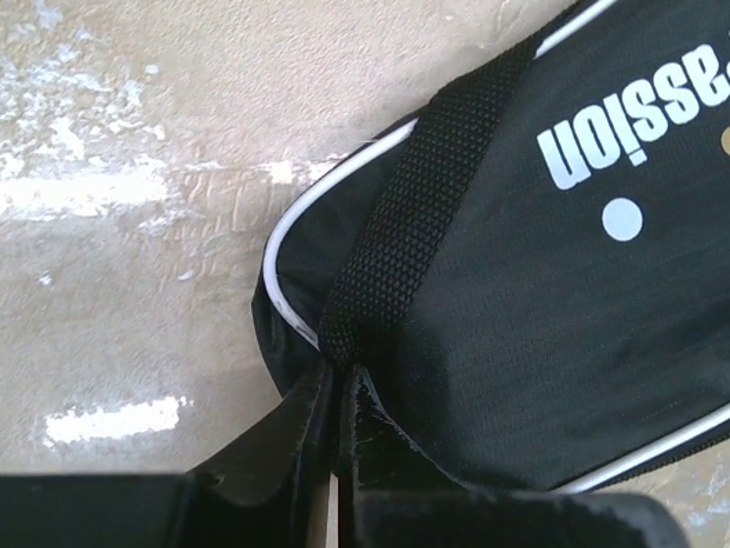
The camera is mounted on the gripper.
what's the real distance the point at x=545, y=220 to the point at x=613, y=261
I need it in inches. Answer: approx. 1.0 in
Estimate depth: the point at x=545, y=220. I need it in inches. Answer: approx. 6.3 in
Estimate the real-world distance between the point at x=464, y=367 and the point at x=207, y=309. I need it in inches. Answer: approx. 3.0 in
